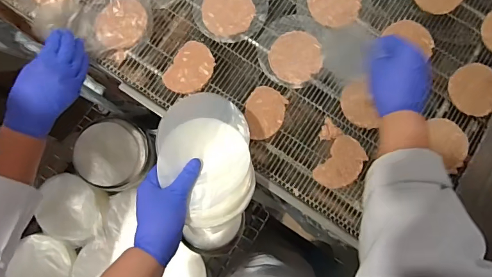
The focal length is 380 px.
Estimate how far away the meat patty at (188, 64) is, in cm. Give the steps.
Endpoints: (206, 45), (175, 93)
Actual size ≈ 9.1 cm
Size in the image = sqrt((206 - 175)^2 + (93 - 45)^2) = 57 px
Depth = focal length * actual size / size in the image = 380 * 9.1 / 57 = 60.7 cm
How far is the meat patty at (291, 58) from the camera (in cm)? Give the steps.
Endpoints: (294, 30), (294, 87)
Actual size ≈ 9.0 cm
Size in the image = 87 - 30 = 57 px
Depth = focal length * actual size / size in the image = 380 * 9.0 / 57 = 60.0 cm
